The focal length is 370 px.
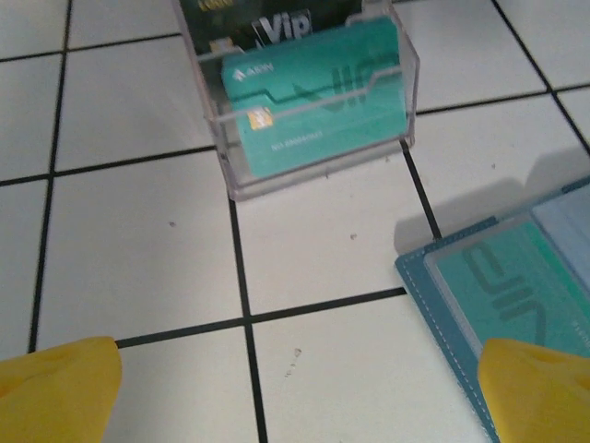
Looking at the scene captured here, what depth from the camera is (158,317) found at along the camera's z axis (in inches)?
6.70

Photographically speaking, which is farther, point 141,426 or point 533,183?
point 533,183

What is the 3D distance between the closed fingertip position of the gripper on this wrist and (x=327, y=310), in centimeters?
7.7

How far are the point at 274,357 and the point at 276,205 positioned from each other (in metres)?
0.08

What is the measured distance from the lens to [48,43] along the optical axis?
9.81 inches

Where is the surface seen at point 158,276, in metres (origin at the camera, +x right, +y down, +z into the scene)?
(-0.066, 0.026, 0.178)

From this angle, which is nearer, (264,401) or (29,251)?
(264,401)

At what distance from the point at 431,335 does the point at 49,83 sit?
0.27 metres

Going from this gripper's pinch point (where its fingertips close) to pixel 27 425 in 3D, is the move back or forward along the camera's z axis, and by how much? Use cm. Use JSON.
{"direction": "back", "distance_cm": 3.0}

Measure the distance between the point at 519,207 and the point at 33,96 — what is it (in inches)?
11.62

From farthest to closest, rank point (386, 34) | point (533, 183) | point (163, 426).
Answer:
point (533, 183) > point (386, 34) > point (163, 426)

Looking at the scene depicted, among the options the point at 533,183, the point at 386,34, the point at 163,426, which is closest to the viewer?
the point at 163,426

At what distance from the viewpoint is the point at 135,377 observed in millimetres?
160

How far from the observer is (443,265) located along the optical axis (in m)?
0.17

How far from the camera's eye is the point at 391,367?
0.16m

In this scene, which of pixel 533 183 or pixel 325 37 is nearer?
pixel 325 37

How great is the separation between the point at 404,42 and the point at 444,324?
0.436 feet

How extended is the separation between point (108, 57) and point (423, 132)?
210mm

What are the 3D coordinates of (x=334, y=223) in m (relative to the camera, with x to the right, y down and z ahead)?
(0.021, 0.000, 0.187)

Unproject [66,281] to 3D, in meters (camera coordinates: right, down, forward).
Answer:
(-0.112, 0.028, 0.179)

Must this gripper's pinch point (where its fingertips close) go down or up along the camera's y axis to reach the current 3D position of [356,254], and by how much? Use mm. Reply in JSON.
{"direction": "up", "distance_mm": 19}

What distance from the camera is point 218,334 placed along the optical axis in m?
0.17

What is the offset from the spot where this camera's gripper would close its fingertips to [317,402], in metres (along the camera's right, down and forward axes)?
(0.009, 0.042, 0.060)

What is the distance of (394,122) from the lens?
191mm

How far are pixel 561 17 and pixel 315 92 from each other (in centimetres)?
19.9

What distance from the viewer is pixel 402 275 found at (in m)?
0.17

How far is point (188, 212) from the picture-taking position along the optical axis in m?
0.19
